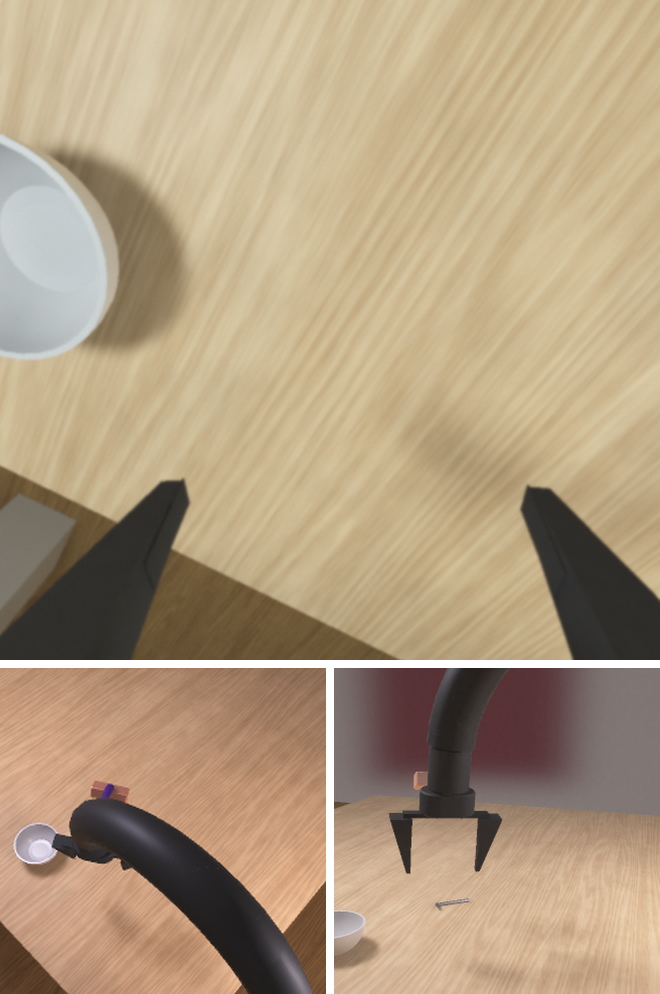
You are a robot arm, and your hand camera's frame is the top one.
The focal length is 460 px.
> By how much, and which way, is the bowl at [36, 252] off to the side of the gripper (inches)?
Left: 6.5 inches
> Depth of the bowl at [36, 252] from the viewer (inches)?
Approx. 9.4 inches
